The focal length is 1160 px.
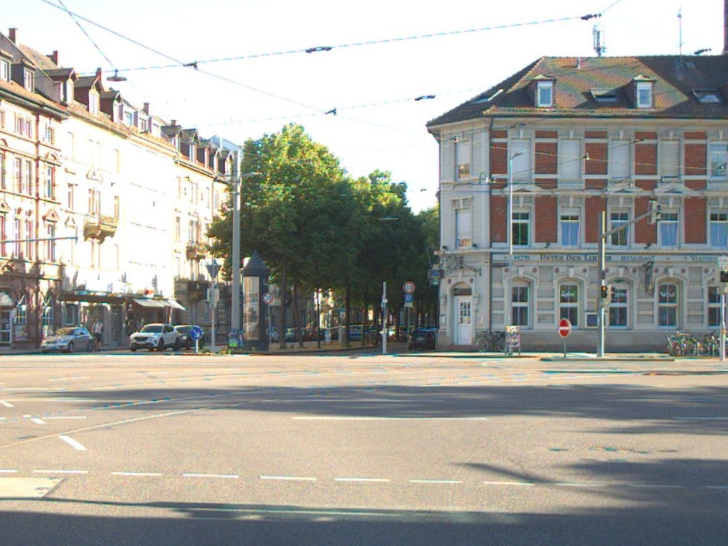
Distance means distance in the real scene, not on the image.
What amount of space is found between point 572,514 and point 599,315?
1811 inches

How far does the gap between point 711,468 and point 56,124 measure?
6726 centimetres

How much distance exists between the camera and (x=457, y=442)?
14009 mm

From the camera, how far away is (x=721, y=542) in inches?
329

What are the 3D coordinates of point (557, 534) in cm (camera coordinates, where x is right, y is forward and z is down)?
(138, 843, 179)

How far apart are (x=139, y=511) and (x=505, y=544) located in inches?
107

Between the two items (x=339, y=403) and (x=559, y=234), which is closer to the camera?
(x=339, y=403)

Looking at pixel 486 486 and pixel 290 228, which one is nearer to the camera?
pixel 486 486

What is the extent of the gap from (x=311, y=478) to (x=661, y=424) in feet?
25.1

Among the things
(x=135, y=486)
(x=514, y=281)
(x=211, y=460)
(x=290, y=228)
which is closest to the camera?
(x=135, y=486)

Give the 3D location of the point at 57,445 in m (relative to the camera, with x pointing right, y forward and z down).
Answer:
(-3.41, 12.63, 1.83)

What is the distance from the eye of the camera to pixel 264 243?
71.0m

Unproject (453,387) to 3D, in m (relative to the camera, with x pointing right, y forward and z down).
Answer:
(1.79, 23.67, 2.21)

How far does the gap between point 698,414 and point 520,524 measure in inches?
418

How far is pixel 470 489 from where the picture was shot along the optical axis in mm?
10306

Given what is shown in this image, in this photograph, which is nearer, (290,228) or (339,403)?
(339,403)

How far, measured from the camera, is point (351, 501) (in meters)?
9.42

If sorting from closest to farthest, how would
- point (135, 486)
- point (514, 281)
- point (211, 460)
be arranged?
point (135, 486) < point (211, 460) < point (514, 281)

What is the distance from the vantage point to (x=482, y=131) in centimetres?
5911

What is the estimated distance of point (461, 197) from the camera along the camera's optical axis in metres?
59.8

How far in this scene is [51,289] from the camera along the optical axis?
7309 centimetres

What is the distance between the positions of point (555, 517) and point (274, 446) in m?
4.68

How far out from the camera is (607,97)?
2400 inches
